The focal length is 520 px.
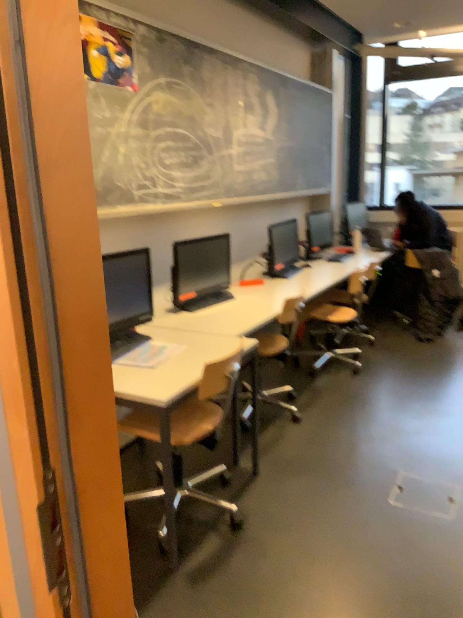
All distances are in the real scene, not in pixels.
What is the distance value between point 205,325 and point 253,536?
106 cm

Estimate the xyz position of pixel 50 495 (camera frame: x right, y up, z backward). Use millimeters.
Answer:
(-251, -268, -721)

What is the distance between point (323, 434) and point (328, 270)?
5.71ft

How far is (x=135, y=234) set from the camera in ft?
11.0

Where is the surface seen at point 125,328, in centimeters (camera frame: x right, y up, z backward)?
(-54, -13, -265)

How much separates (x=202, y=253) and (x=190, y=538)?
1.77m

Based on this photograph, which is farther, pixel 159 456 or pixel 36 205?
pixel 159 456

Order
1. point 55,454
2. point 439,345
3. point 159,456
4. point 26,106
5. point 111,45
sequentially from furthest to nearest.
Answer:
point 439,345, point 111,45, point 159,456, point 55,454, point 26,106

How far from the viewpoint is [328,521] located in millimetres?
2303

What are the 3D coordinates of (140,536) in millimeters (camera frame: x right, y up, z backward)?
(-374, -962, -2131)

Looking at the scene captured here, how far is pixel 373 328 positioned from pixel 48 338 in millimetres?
4566

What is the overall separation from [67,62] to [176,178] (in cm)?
270

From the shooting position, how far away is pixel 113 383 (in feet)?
6.64

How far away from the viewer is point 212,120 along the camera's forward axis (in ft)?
11.8

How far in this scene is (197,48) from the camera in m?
3.35

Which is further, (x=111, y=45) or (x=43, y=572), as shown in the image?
(x=111, y=45)

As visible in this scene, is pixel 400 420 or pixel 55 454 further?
pixel 400 420

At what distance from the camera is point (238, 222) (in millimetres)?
4543

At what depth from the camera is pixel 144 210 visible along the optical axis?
10.2ft

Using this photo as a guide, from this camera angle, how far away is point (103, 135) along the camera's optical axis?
2.69 meters

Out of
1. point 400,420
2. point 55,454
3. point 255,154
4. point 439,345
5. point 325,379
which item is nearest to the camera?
point 55,454

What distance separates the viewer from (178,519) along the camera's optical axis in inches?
90.4

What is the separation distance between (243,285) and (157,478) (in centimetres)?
186
